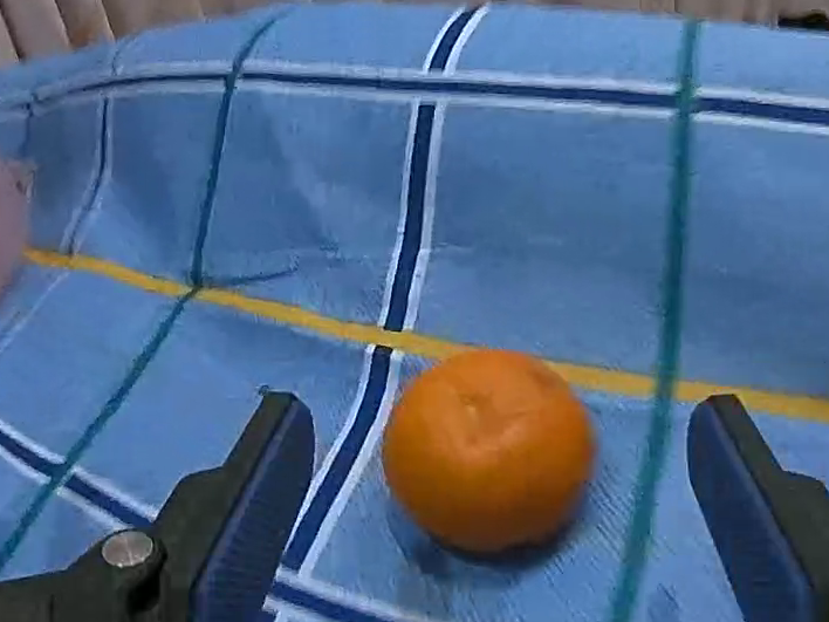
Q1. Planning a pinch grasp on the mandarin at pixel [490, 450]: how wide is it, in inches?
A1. 1.8 inches, roughly.

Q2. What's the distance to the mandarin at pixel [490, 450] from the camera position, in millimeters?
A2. Roughly 143 millimeters.

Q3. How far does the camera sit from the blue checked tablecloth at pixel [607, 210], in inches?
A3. It's about 7.8 inches away.

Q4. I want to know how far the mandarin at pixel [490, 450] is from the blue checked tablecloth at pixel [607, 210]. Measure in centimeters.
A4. Close to 8.0 centimeters.

